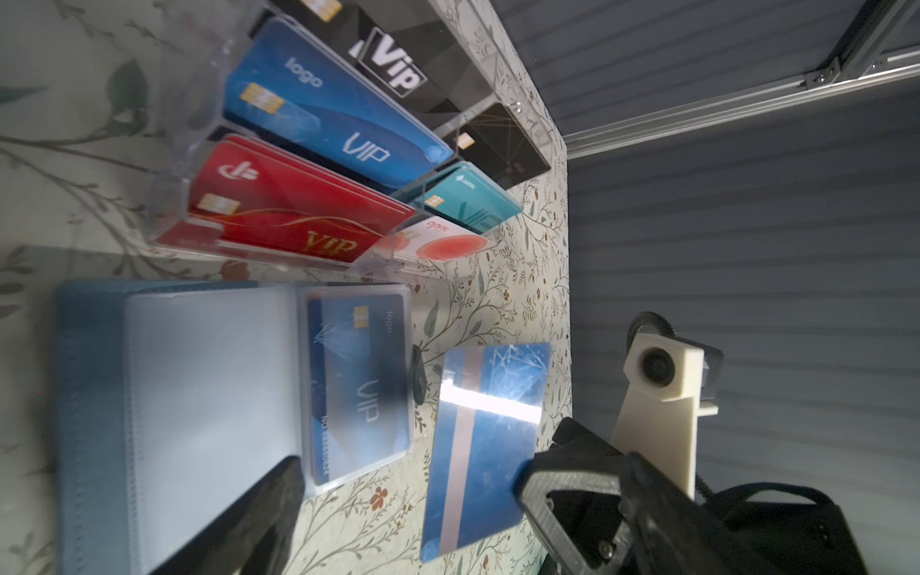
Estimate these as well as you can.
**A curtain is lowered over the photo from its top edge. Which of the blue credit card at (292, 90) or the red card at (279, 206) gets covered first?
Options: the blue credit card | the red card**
the blue credit card

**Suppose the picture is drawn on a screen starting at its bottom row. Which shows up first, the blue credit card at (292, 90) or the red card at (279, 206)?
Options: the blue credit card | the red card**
the red card

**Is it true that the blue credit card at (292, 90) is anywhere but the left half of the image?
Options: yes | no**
no

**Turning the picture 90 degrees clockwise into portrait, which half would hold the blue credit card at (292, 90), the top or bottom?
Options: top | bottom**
top

